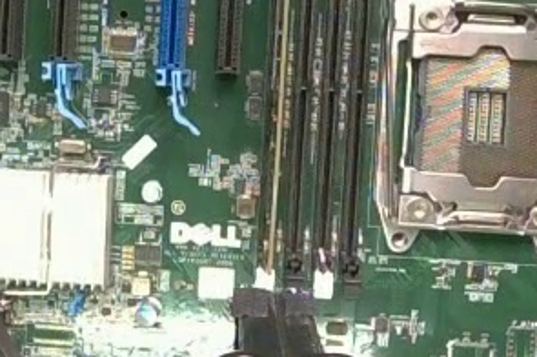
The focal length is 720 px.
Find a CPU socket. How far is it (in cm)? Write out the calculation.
Position in the image: (490, 79)
Endpoints: (479, 233), (492, 2)
Size in pixels = √((492 - 479)² + (233 - 2)²) = 231 px
Real size ≈ 8.5 cm
Distance = focal length · real size / size in pixels = 720 · 8.5 / 231 = 26.5 cm
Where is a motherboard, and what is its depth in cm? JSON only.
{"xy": [295, 57], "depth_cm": 26.6}
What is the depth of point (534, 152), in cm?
26.3
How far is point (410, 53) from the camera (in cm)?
26.2
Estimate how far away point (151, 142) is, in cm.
26.9
